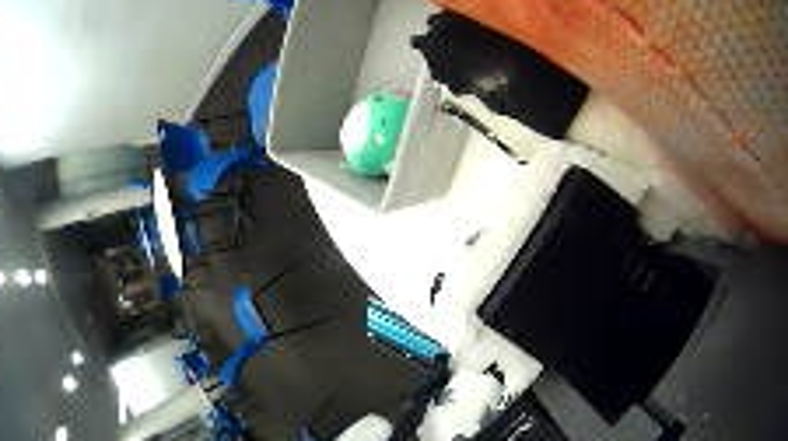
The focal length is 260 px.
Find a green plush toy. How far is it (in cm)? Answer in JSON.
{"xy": [369, 131], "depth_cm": 32.2}
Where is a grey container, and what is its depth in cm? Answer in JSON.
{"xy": [358, 15], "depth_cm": 34.0}
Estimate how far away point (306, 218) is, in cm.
188.8
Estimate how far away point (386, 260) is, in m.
0.486
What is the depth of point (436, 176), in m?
0.328
